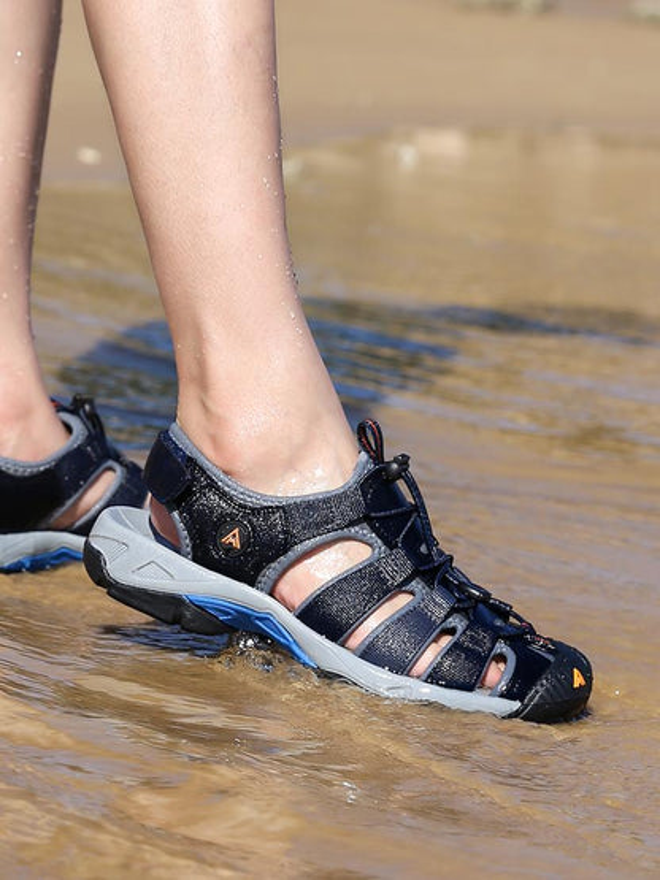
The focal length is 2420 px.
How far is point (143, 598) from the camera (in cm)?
128.7
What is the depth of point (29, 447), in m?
1.46
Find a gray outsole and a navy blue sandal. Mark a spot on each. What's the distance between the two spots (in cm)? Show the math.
Gray outsole: pixel (188, 581), depth ≈ 128.6 cm
Navy blue sandal: pixel (332, 612), depth ≈ 128.3 cm
Difference across the image ≈ 7.8 cm
Depth difference = 128.6 − 128.3 = 0.3 cm
Total distance = √(difference across the image² + depth difference²) = √(7.8² + 0.3²) = 7.8 cm
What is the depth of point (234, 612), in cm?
128.9
